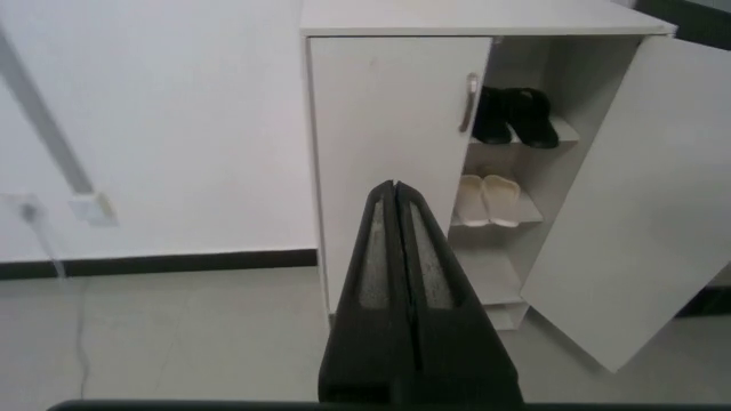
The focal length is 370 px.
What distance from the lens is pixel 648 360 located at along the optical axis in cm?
101.5

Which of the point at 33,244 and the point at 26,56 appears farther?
the point at 33,244

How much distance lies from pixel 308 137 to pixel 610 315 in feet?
2.32

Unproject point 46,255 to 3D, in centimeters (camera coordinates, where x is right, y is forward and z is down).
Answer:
(-93.8, 110.0, 13.3)

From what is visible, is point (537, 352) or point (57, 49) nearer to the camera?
point (57, 49)

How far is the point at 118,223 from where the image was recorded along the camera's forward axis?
1.04 meters

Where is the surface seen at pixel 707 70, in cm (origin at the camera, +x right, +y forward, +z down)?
(46.3, 50.2, -18.9)

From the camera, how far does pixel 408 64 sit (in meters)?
0.52

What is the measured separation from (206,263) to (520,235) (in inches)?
36.14

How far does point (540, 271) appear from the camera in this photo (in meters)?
0.87

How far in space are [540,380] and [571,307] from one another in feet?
0.84

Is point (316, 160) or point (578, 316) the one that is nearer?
point (316, 160)

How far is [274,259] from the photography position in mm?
1167

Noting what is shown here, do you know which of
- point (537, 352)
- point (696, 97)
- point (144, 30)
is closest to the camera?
point (696, 97)

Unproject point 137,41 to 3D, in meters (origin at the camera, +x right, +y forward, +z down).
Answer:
(-0.453, 0.745, -0.338)

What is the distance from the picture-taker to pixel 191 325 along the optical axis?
3.436ft

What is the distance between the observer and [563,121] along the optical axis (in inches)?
30.15

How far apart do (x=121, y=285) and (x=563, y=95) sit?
1.30 m

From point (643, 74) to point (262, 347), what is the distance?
1007 millimetres

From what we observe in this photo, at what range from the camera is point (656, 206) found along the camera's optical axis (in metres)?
0.62

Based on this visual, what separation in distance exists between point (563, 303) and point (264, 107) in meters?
0.82

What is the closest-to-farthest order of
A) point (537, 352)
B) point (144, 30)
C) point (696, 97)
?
point (696, 97), point (144, 30), point (537, 352)

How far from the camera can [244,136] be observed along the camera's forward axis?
0.90m
